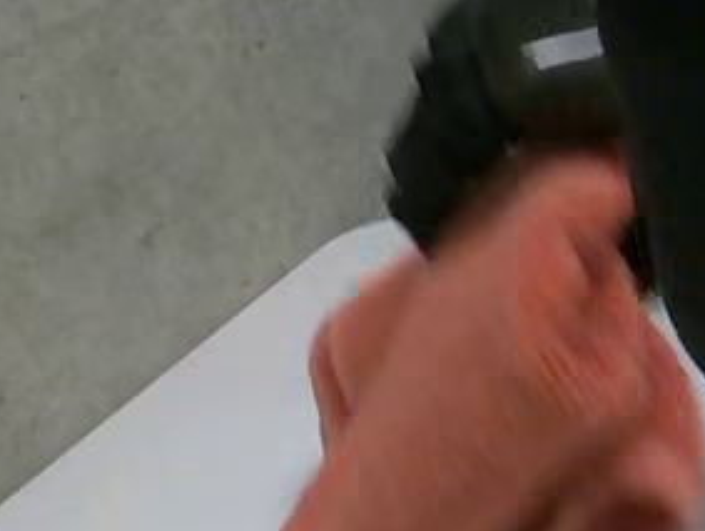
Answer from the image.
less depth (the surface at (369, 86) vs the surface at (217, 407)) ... the surface at (217, 407)
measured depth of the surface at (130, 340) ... 32.0 inches
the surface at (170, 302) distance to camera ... 33.5 inches
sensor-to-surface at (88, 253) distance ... 31.1 inches
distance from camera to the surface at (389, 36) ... 44.9 inches
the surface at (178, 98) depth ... 34.7 inches
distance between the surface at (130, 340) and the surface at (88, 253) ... 3.3 inches
